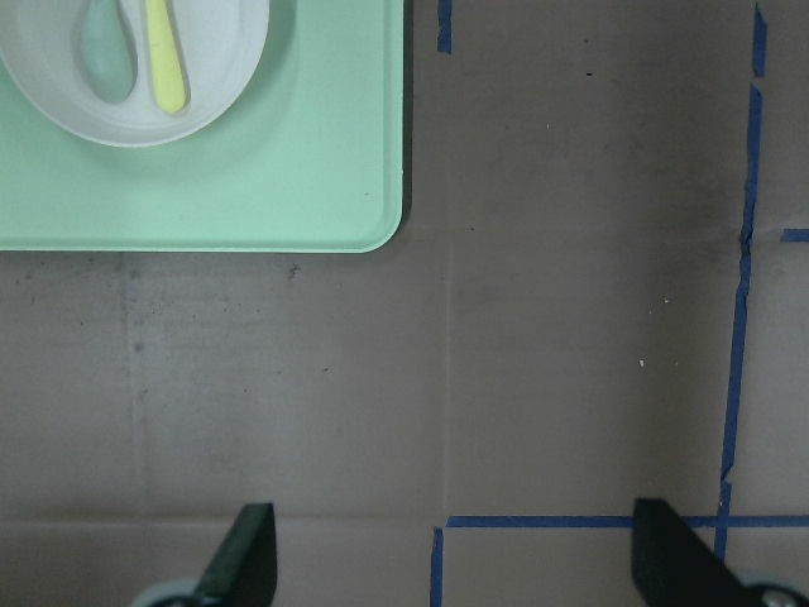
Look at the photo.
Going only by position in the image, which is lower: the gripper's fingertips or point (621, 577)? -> Point (621, 577) is lower in the image.
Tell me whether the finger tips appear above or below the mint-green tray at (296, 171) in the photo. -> In the photo, the finger tips are below the mint-green tray at (296, 171).
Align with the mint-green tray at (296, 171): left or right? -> Relative to my fingers, the mint-green tray is on my left.
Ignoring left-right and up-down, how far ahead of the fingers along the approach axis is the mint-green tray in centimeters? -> The along-axis distance from the fingertips to the mint-green tray works out to 29.8 cm.
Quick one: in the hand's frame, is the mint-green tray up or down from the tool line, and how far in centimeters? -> Relative to where the jaws point in the wrist view, the mint-green tray is 12.9 cm up.
